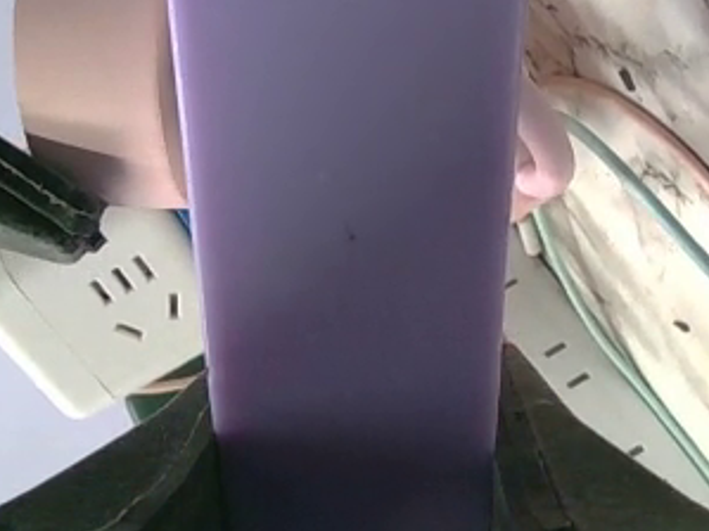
<question>I'd like the distance from the camera to pixel (174, 340). (Unit: centimeters) Answer in a sentence.</question>
<answer>It's 27.2 centimeters away.</answer>
<question>Next, the distance between pixel (612, 86) and pixel (290, 311). (Unit: centimeters) Answer in a sentence.</question>
<answer>My estimate is 14.7 centimeters.</answer>
<question>For the log: distance between pixel (179, 515) and pixel (155, 306), in centimeters? Tell me briefly.</question>
<answer>roughly 18.4 centimeters</answer>
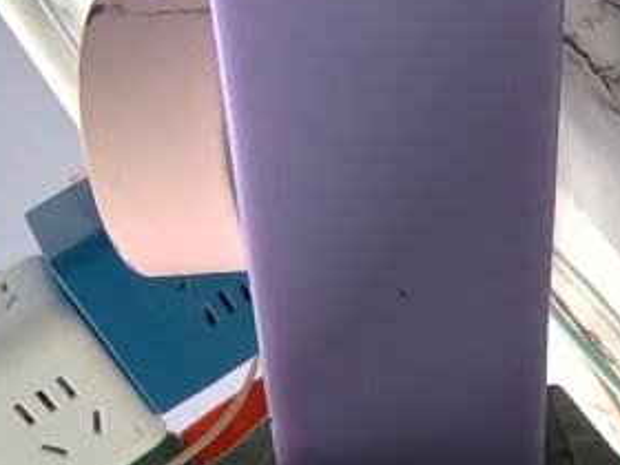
<question>I'd like the distance from the camera to pixel (122, 393). (Unit: centimeters) Answer in a sentence.</question>
<answer>It's 28.8 centimeters away.</answer>
<question>Next, the distance between pixel (224, 220) and pixel (331, 171). (Unit: centimeters) Answer in a sentence.</question>
<answer>My estimate is 2.3 centimeters.</answer>
<question>For the log: distance between pixel (164, 450) and pixel (271, 47), in centimeters? Tell me briefly.</question>
<answer>roughly 26.3 centimeters</answer>
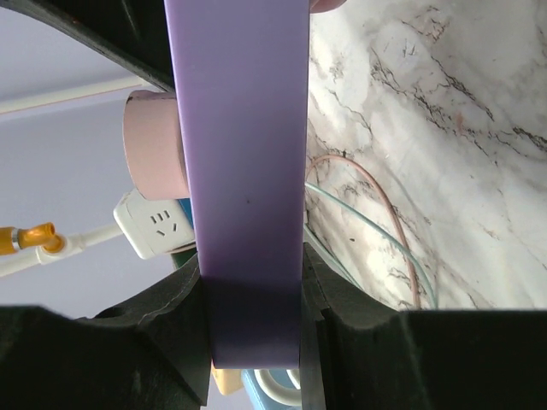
<question>I'd like the distance from the camera to pixel (497, 199). (Unit: centimeters) Answer in a sentence.</question>
<answer>It's 17.2 centimeters away.</answer>
<question>Next, the distance between pixel (326, 67) and pixel (435, 71). (Unit: centimeters) Answer in a sentence.</question>
<answer>My estimate is 9.8 centimeters.</answer>
<question>For the log: distance between pixel (5, 175) and pixel (497, 199), in centimeters? Tell me briefly.</question>
<answer>roughly 90.7 centimeters</answer>
